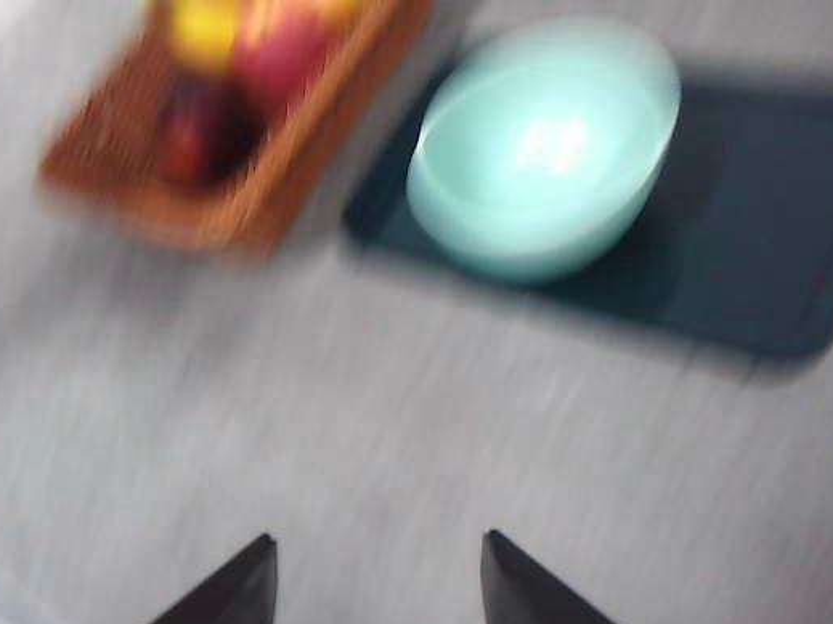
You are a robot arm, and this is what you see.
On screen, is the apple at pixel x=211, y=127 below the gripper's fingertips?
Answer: No.
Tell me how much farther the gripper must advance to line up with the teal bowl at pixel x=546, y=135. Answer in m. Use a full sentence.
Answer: The fingertips would come level with the teal bowl at pixel x=546, y=135 after a forward move of 0.317 meters.
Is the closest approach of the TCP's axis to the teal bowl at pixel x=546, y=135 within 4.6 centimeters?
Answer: No
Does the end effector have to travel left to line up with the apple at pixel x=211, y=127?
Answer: Yes
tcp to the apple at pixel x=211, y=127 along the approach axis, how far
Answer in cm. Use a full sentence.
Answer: Along the gripper's pointing direction, the apple at pixel x=211, y=127 lies ahead of the fingertips by 38.6 centimeters.
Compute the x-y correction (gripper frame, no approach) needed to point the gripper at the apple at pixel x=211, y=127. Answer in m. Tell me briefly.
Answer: Shift 0.105 meters to the left and 0.057 meters up.
